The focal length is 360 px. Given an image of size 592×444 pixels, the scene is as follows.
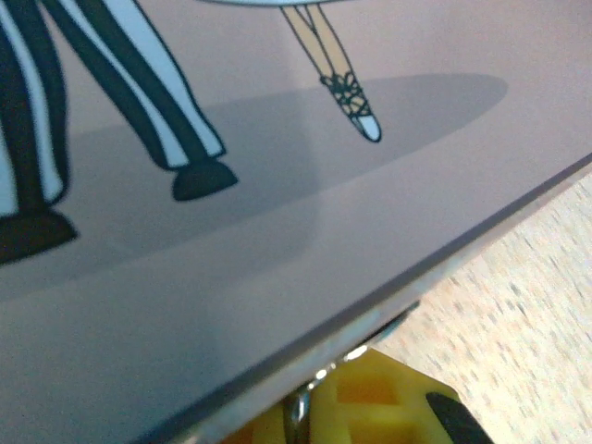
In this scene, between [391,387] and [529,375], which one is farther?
[529,375]

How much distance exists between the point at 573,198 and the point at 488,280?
0.325 ft

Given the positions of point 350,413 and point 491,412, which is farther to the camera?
point 491,412

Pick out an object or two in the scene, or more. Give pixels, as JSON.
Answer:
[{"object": "padlock", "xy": [302, 405]}]

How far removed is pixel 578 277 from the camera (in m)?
0.195

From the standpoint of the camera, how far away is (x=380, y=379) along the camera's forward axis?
68 millimetres

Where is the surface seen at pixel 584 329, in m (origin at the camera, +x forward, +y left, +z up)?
(0.184, -0.149, -0.056)

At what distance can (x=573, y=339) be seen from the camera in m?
0.179

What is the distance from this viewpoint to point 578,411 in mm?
165

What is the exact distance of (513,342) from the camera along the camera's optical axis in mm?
164

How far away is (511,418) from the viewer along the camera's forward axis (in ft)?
0.495

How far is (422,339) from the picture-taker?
14.7cm

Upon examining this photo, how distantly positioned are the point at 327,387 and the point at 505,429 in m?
0.130

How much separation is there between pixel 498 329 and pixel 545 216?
0.262ft

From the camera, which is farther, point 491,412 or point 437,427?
point 491,412

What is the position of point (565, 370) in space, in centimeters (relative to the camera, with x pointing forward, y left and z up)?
(17.1, -12.9, -7.1)

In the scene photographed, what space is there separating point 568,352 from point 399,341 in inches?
3.92

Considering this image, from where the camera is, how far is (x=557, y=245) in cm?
19.7
